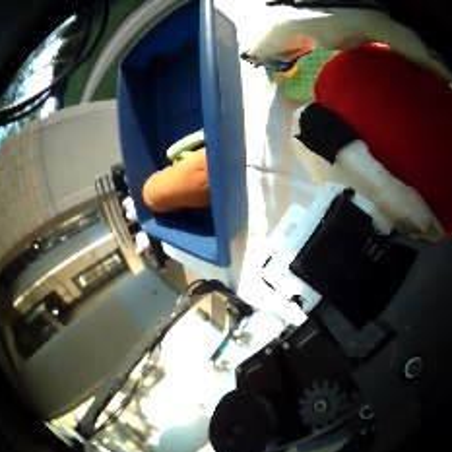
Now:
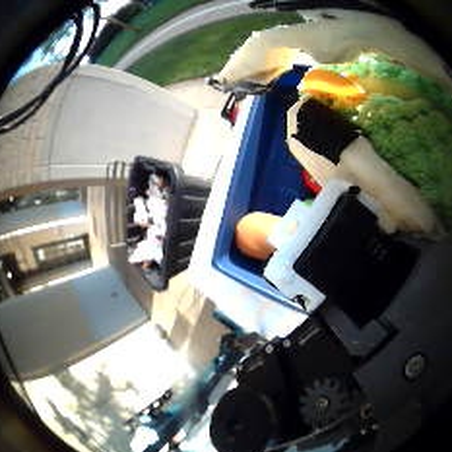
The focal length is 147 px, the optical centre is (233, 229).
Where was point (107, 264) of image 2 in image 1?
[143, 267]
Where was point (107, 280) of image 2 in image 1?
[147, 280]
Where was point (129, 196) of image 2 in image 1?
[119, 201]
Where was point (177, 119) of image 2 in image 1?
hidden
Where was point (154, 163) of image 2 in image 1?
[118, 167]
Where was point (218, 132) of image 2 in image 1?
hidden
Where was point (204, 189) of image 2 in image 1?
hidden
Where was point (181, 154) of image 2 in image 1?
hidden
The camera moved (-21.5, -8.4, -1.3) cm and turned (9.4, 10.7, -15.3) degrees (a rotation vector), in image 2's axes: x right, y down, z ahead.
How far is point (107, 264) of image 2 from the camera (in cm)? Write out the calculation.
Same point in image 1: (143, 267)
Lens distortion: too large to triangulate
Estimated depth ≈ 319.1 cm
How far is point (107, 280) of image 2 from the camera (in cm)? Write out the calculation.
Same point in image 1: (147, 280)
Lens distortion: too large to triangulate
Estimated depth ≈ 277.1 cm
